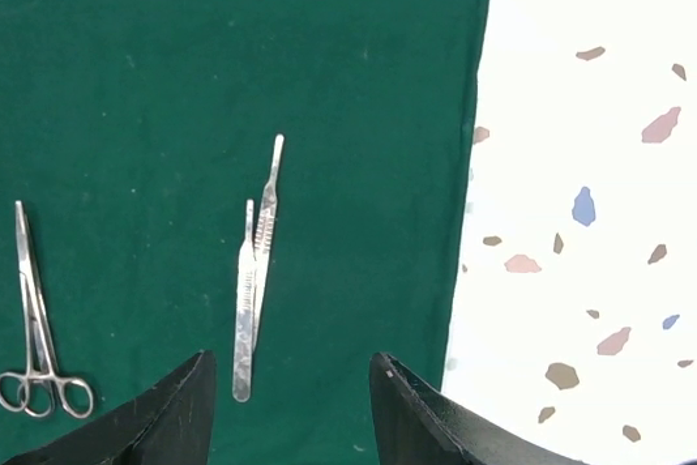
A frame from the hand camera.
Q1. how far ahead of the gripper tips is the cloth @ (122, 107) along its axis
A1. 18 centimeters

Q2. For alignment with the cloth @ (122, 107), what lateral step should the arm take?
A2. left 10 centimeters

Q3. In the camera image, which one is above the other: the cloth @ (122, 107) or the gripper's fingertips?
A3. the cloth @ (122, 107)

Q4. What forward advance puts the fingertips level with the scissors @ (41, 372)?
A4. 10 centimeters

